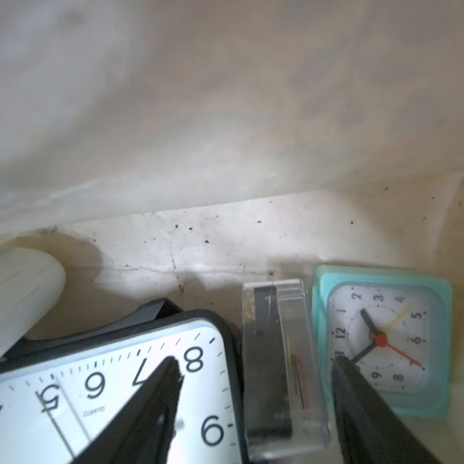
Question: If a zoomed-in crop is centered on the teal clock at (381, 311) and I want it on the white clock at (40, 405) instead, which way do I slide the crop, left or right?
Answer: left

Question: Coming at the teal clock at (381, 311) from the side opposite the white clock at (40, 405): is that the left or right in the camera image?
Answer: right

